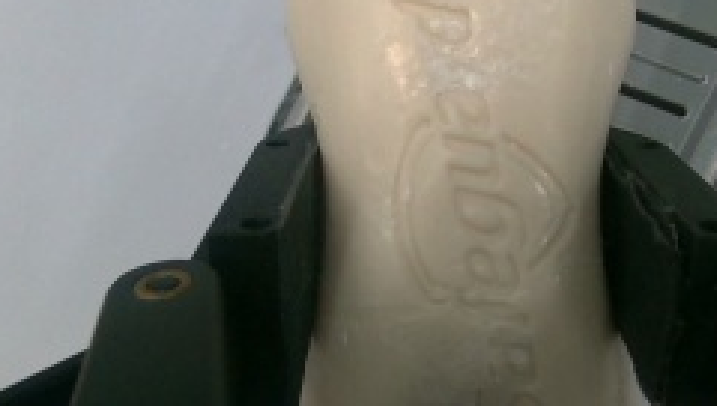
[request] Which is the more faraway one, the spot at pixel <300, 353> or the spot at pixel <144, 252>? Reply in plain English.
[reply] That's the spot at pixel <144, 252>.
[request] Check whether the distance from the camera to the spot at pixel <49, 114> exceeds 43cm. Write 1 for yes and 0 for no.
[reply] 0
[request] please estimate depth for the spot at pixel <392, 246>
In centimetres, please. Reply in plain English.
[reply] It's 8.9cm away.
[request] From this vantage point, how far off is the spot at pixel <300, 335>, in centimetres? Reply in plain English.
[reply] Around 8.8cm.
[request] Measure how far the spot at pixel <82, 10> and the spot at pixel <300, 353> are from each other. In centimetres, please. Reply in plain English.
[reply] Around 15.9cm.
